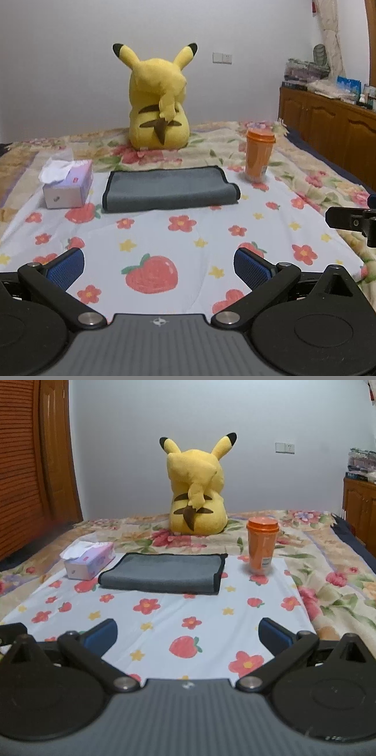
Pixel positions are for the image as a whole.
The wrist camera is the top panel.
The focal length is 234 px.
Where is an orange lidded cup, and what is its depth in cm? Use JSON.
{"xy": [259, 155], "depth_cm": 56.5}
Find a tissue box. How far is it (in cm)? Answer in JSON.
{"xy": [67, 184], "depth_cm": 47.6}
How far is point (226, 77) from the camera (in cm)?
172.7
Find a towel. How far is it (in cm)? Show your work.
Position in the image: (168, 188)
Edges: (104, 192), (237, 185)
Size in pixels = √((237 - 104)² + (192 - 185)²) = 133 px
Physical size ≈ 30.4 cm
Depth = focal length · physical size / size in pixels = 234 · 30.4 / 133 = 53.5 cm
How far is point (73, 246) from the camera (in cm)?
38.6
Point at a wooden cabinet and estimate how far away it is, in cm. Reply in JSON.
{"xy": [351, 135], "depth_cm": 108.8}
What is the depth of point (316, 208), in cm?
49.4
